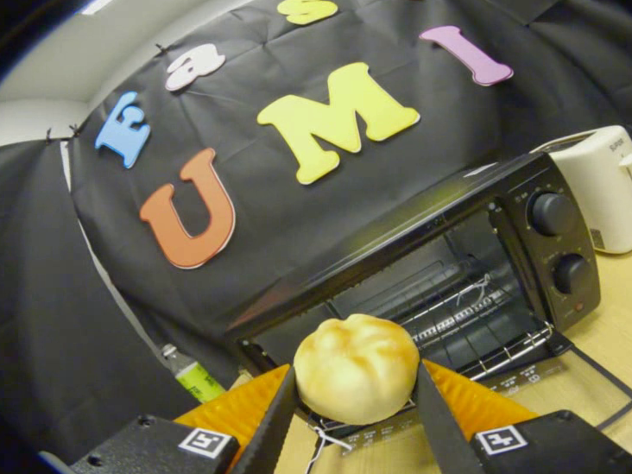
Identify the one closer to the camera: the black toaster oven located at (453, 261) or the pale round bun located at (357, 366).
the pale round bun

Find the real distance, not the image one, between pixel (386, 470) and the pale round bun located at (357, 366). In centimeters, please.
15.3 centimeters

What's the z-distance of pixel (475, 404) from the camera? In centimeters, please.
7.8 centimeters

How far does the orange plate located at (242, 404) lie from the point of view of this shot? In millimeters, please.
94 millimeters

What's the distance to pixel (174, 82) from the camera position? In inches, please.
29.0 inches

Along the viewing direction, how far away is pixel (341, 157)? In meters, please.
0.606 meters

